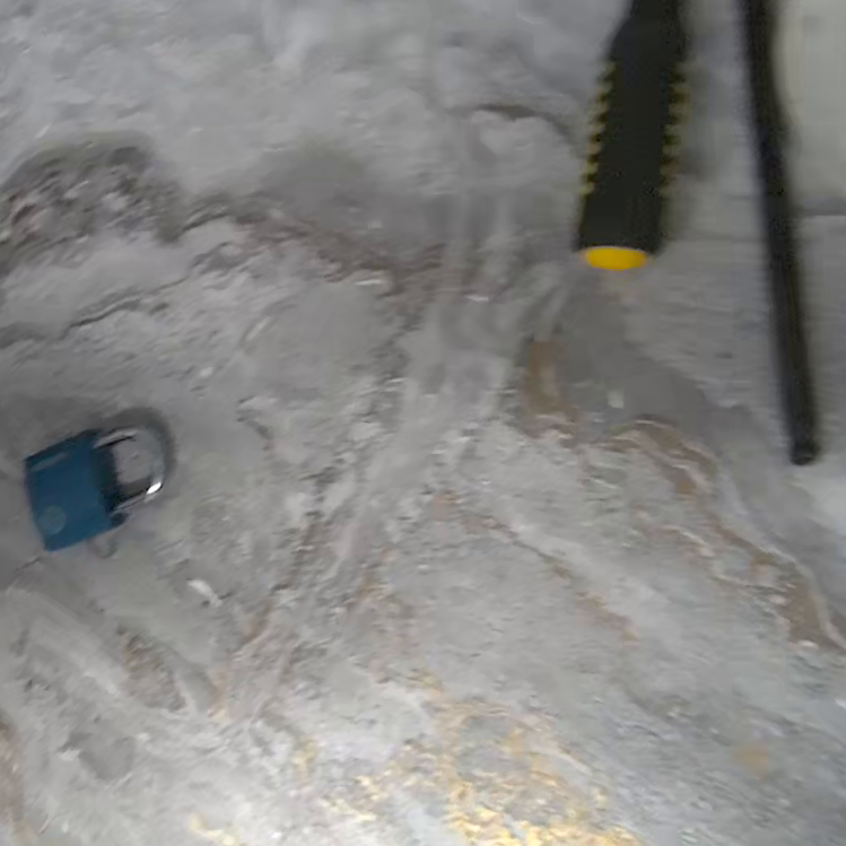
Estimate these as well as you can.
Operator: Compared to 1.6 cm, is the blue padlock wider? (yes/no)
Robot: Yes.
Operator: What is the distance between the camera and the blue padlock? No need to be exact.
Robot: 30 cm.
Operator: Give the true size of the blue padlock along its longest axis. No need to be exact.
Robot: 6 cm.
